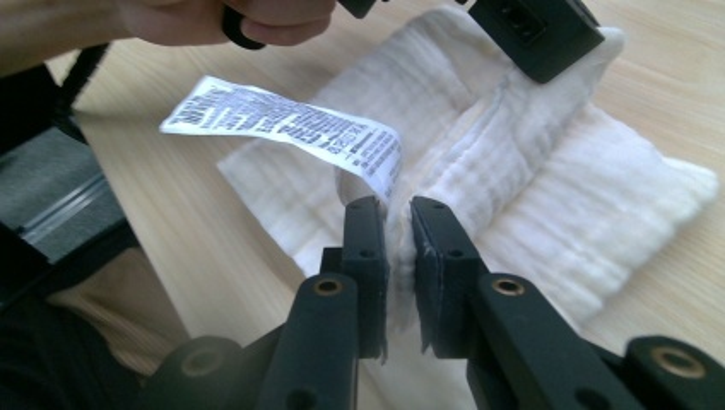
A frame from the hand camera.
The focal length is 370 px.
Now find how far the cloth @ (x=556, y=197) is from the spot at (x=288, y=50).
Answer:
Just about 18 cm.
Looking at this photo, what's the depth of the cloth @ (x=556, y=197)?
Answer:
The depth is 12 cm.
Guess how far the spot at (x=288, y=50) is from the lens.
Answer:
About 23 cm.
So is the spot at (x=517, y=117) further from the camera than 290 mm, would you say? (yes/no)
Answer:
No
